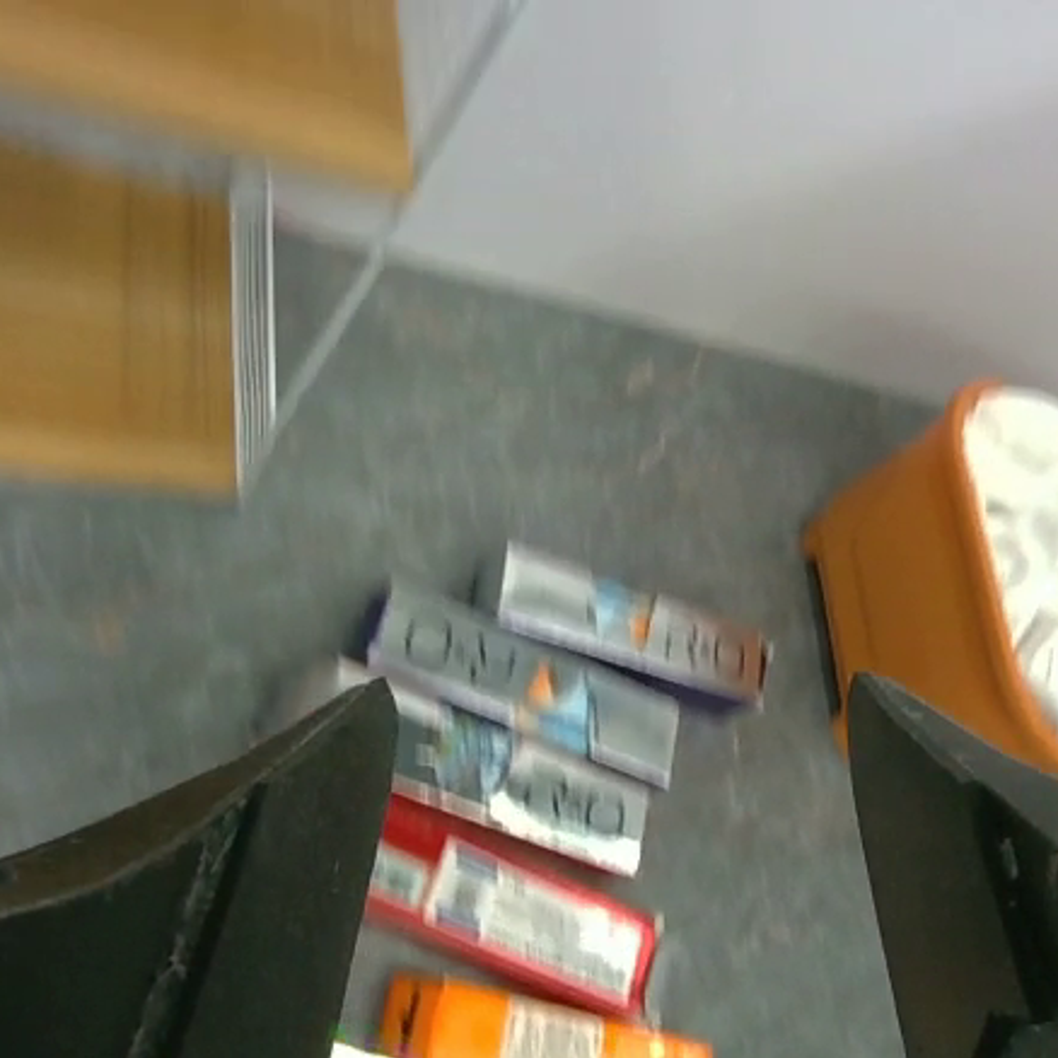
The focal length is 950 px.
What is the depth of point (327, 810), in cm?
11.4
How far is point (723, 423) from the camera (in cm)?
74.1
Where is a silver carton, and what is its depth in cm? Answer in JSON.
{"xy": [431, 641], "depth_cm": 49.1}
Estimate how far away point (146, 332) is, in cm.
48.9
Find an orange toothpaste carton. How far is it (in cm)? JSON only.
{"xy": [457, 1027], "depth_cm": 43.7}
